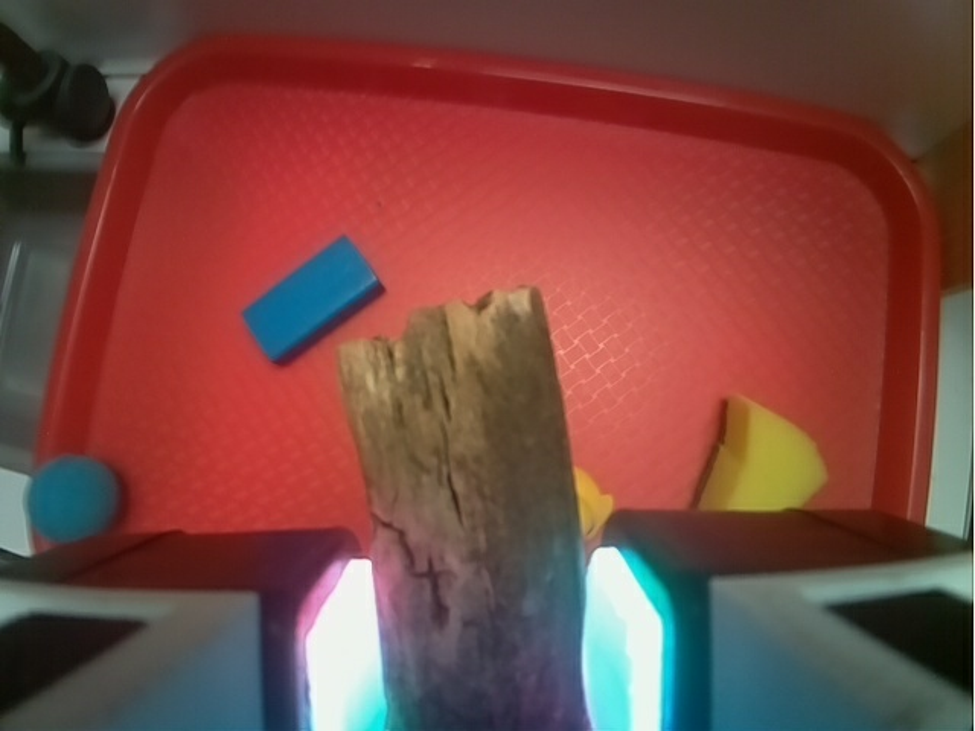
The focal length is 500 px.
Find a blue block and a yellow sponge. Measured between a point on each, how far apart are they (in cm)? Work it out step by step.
Blue block: at (313, 300), depth ≈ 22.9 cm
Yellow sponge: at (770, 457), depth ≈ 18.6 cm
Difference across the image ≈ 19.7 cm
Depth difference = 22.9 - 18.6 = 4.3 cm
Straight-line distance = sqrt(difference across the image^2 + depth difference^2) = sqrt(19.7^2 + 4.3^2) = 20.2 cm
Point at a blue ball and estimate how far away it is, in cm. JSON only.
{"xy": [72, 498], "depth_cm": 22.2}
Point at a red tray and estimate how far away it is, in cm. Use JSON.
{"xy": [457, 69], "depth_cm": 23.6}
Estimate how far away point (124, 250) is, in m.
0.25
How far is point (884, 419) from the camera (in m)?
0.22
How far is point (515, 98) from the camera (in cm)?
23.9
